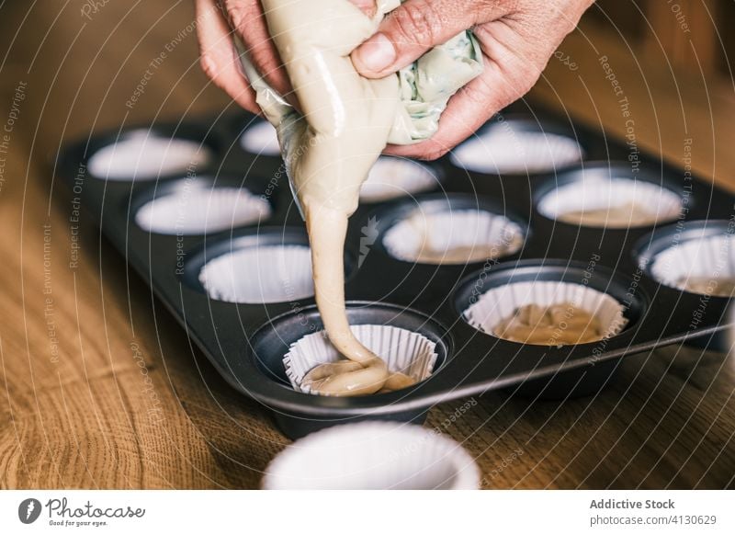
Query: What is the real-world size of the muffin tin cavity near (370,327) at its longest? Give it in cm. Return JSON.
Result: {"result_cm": 7.1}
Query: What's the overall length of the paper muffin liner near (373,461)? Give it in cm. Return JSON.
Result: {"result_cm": 6.6}
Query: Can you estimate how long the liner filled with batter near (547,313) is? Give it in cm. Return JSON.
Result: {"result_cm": 6.2}
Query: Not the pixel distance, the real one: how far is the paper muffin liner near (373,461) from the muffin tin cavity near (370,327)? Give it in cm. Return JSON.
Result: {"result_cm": 6.6}
